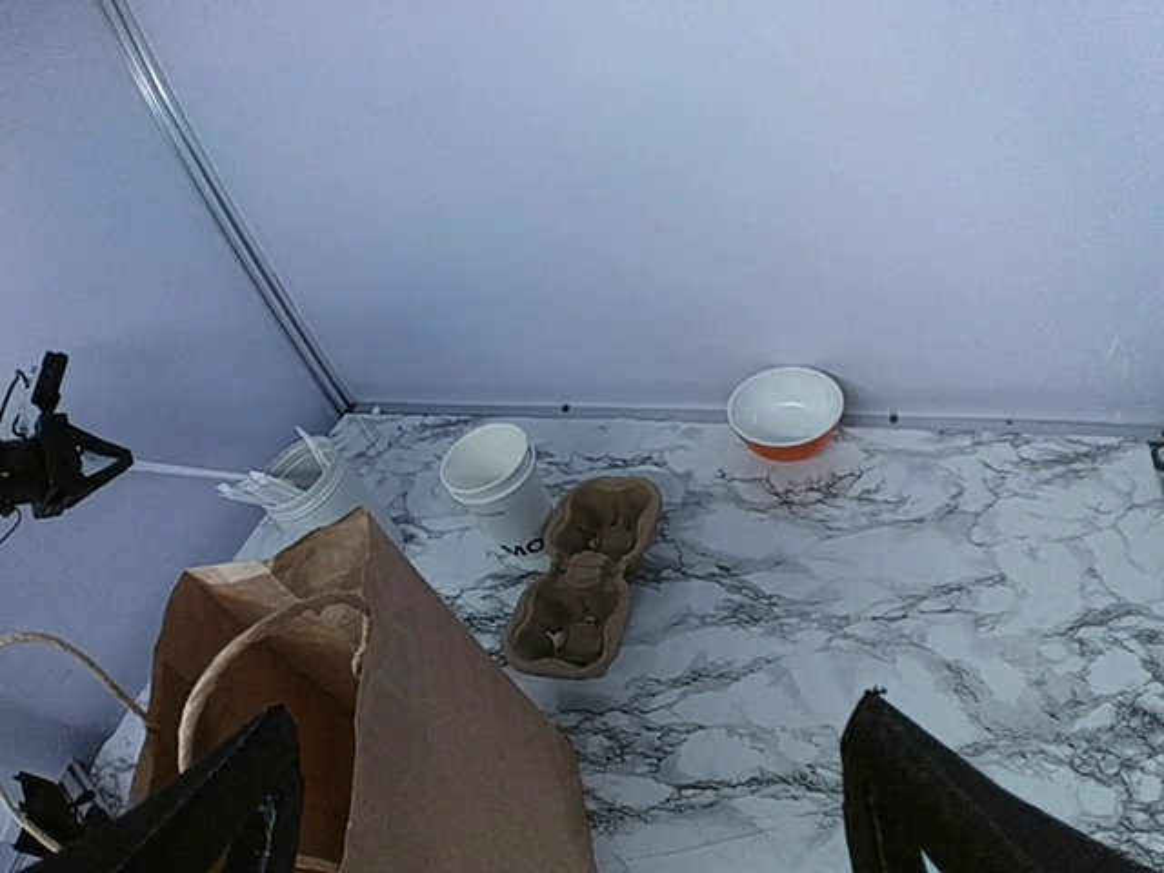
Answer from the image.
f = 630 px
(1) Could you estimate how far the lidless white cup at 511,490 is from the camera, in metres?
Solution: 0.557
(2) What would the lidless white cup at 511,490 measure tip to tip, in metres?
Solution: 0.118
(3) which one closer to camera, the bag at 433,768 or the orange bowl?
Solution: bag
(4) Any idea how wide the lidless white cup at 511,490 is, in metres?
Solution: 0.075
